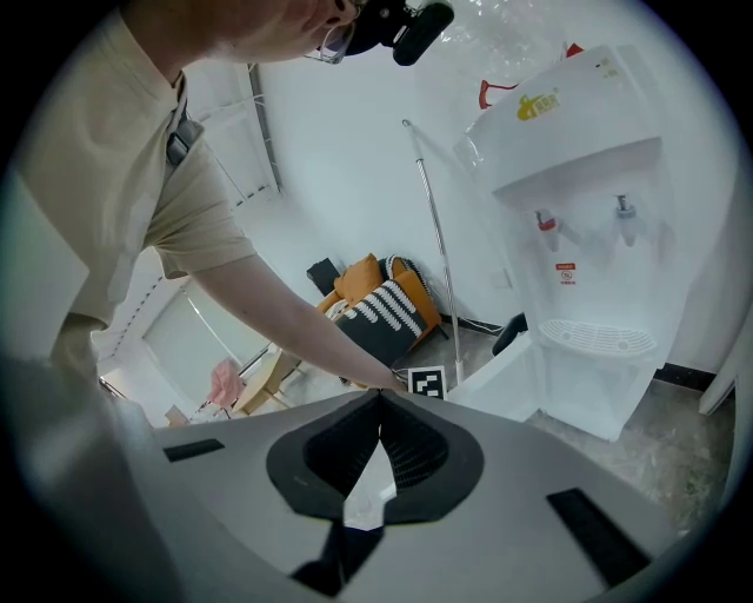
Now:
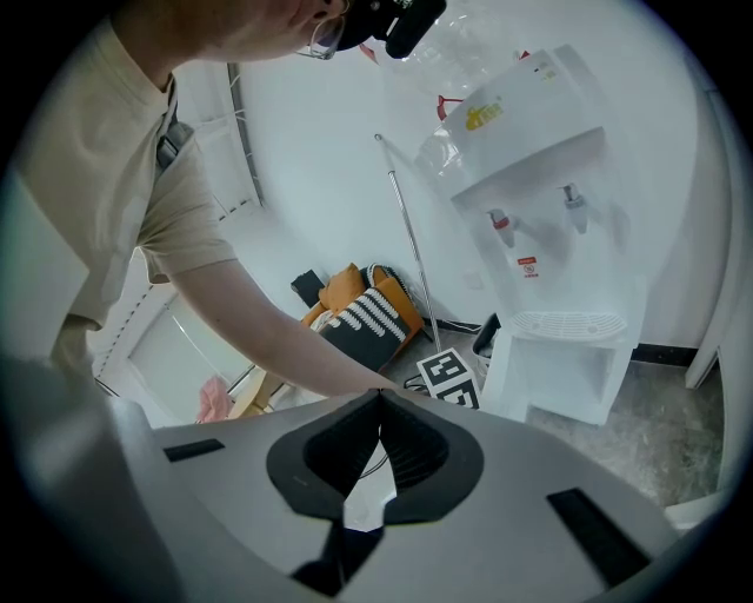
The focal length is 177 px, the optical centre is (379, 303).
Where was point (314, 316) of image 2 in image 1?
[329, 304]
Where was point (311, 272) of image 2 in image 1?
[327, 261]
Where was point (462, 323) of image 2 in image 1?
[481, 322]
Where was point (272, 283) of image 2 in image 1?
[288, 270]
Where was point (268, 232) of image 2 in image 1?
[286, 219]
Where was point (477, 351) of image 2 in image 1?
[496, 353]
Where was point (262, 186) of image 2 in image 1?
[281, 173]
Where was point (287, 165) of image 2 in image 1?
[308, 151]
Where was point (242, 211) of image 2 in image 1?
[260, 197]
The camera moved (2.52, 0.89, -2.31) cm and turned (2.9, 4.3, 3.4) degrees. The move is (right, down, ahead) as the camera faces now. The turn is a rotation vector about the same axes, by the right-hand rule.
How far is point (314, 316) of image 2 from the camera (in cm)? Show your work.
Same point in image 1: (329, 304)
Lens distortion: small
With the camera's turn undone = (329, 304) rotated by (-2.9, -4.3, -3.4) degrees = (315, 317)
Parallax in x = 315 - 314 = 1 px, too small to triangulate
Depth by eye ≈ 216.1 cm
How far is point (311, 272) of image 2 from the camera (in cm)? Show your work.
Same point in image 1: (327, 261)
Lens distortion: small
With the camera's turn undone = (327, 261) rotated by (-2.9, -4.3, -3.4) degrees = (311, 273)
Parallax in y = 273 - 272 = 1 px, too small to triangulate
Depth by eye ≈ 257.2 cm
